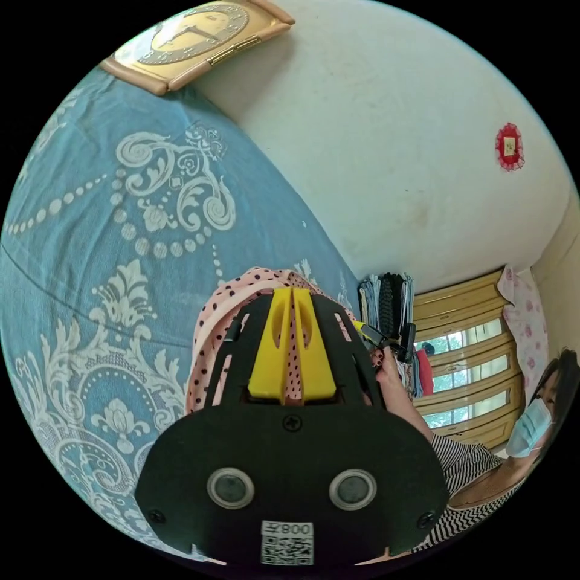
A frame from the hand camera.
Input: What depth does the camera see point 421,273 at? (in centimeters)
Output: 105.5 centimeters
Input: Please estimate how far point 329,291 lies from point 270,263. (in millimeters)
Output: 305 millimeters
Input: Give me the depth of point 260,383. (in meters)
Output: 0.064 meters
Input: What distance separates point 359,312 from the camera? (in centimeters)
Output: 93.9 centimeters
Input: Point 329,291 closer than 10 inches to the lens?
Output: no
